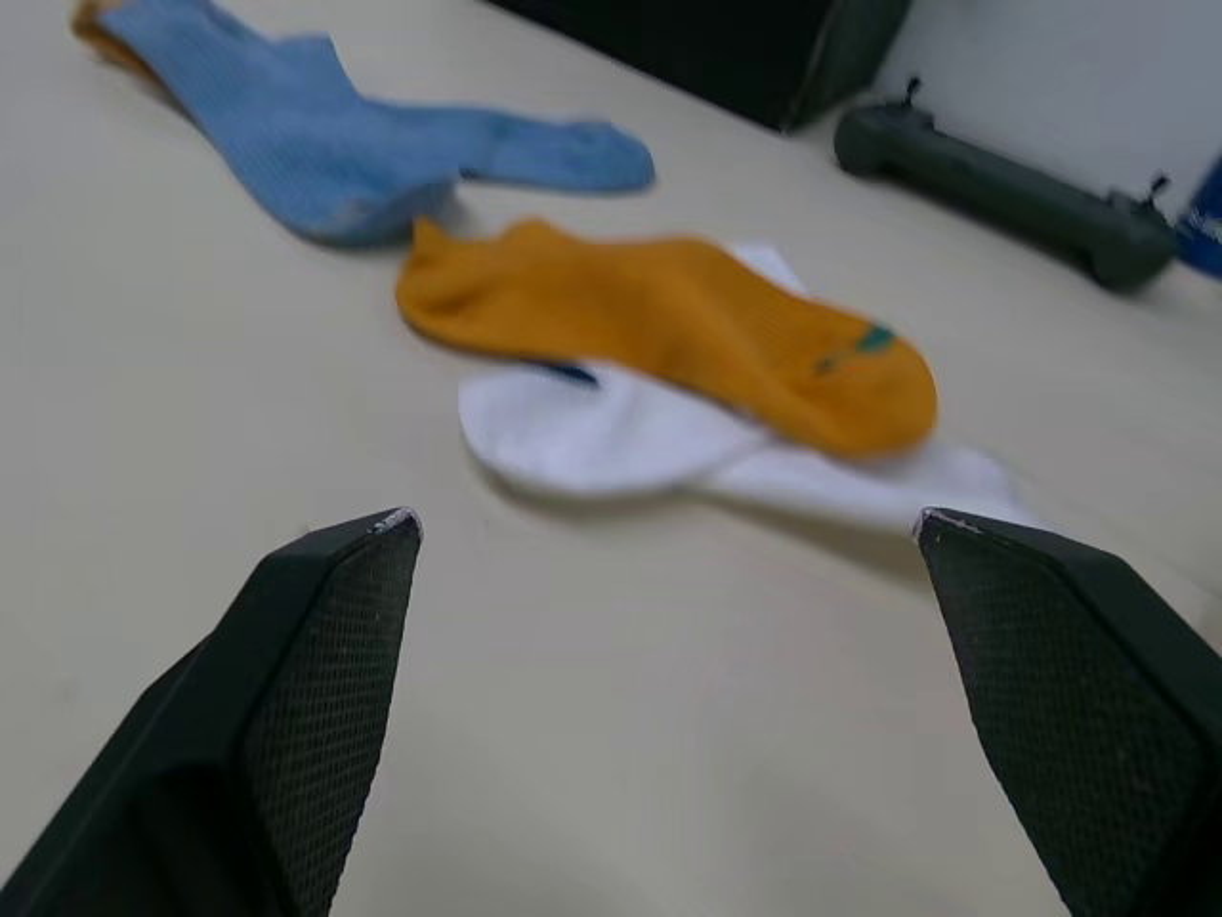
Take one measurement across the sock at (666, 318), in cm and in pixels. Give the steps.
Physical size ≈ 20.5 cm
Opposite edges: (415, 247), (934, 395)
Size in pixels = √((934 - 415)² + (395 - 247)²) = 540 px
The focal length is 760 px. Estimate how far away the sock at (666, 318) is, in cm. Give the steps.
Distance from the camera = focal length · physical size / size in pixels = 760 · 20.5 / 540 = 28.9 cm
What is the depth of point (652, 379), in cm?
28.6
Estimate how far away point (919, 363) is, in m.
0.282
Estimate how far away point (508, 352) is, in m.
0.276
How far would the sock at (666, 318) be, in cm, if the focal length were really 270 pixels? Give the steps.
Distance from the camera = focal length · physical size / size in pixels = 270 · 20.5 / 540 = 10.2 cm
